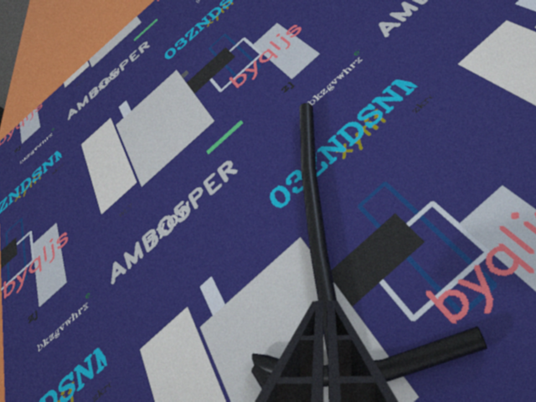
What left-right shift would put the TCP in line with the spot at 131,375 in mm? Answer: 72 millimetres to the left or so.
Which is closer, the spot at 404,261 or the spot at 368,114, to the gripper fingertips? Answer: The spot at 404,261, it's closer.
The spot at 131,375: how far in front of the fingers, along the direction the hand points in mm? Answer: Around 43 millimetres to go.
